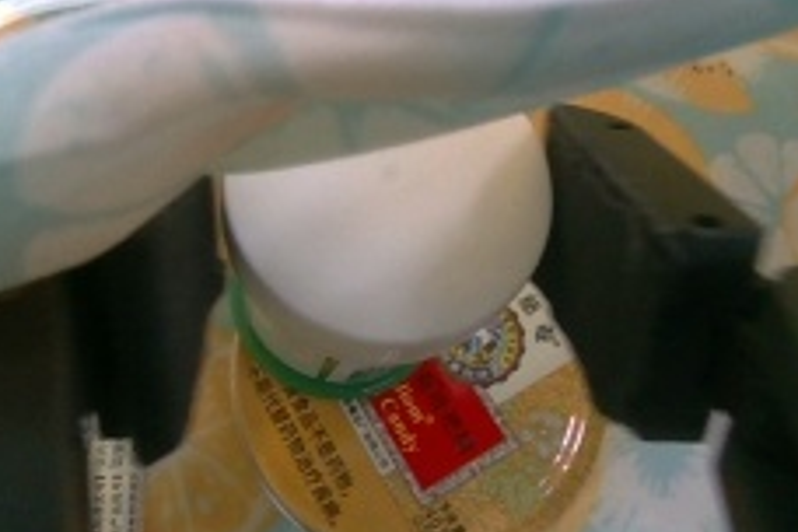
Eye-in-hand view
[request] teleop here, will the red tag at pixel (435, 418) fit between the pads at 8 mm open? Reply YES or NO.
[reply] NO
